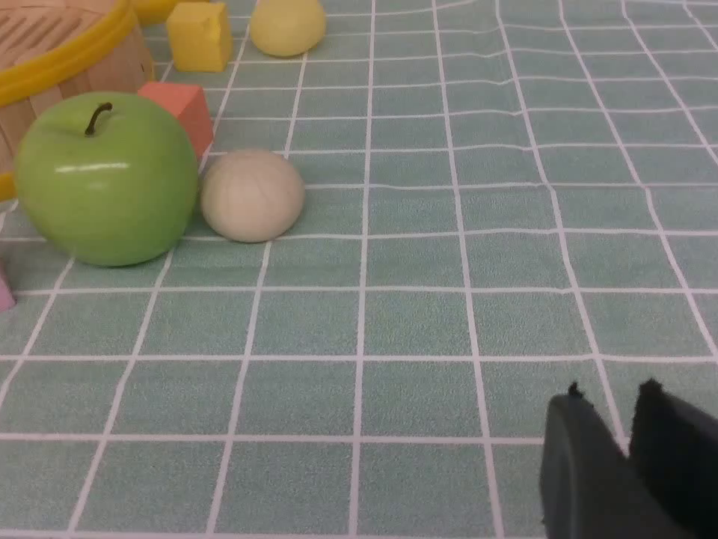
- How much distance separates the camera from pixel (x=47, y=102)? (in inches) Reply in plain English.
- Pixel (x=47, y=102) sits 14.7 inches from the camera.
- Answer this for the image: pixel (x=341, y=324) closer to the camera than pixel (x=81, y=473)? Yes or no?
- no
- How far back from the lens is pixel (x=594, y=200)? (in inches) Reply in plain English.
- Seen from the camera, pixel (x=594, y=200) lies at a depth of 14.0 inches.
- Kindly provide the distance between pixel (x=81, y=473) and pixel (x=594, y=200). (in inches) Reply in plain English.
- Pixel (x=594, y=200) lies at a distance from pixel (x=81, y=473) of about 10.7 inches.
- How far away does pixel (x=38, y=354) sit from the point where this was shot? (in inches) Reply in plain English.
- From where the picture was taken, pixel (x=38, y=354) is about 11.9 inches away.
